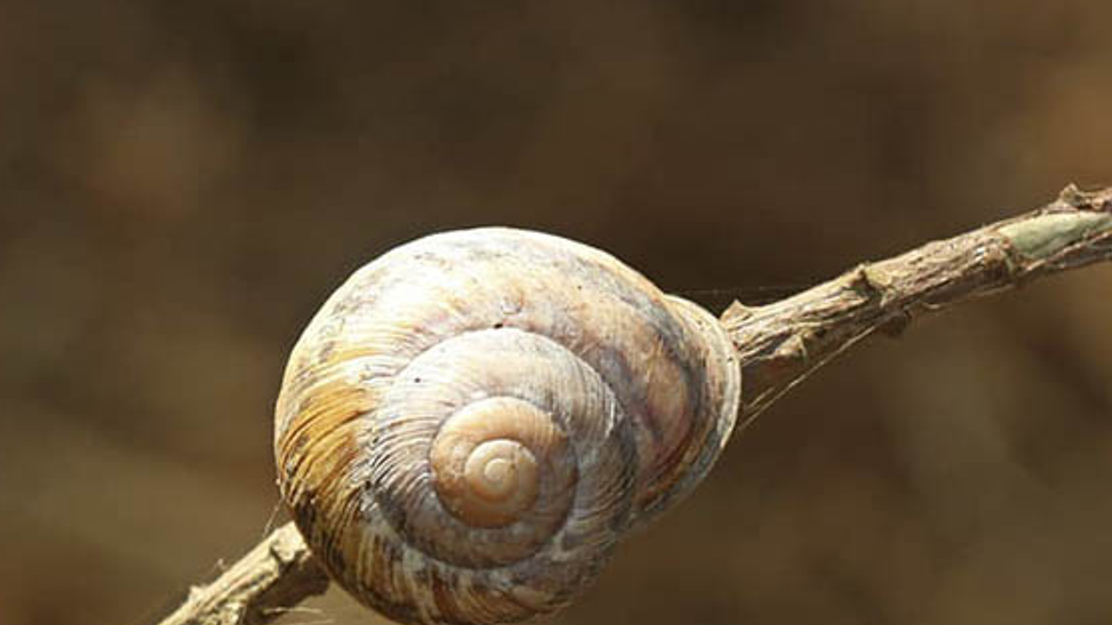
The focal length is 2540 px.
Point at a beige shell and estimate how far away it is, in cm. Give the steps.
Pixel: (495, 423)
Edges: (287, 503), (724, 331)
Size in pixels = sqrt((724 - 287)^2 + (503 - 331)^2) = 470 px
Actual size ≈ 2.4 cm
Distance from the camera = focal length * actual size / size in pixels = 2540 * 2.4 / 470 = 13.0 cm
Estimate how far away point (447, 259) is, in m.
0.131
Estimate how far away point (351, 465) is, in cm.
12.9
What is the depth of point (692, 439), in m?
0.135
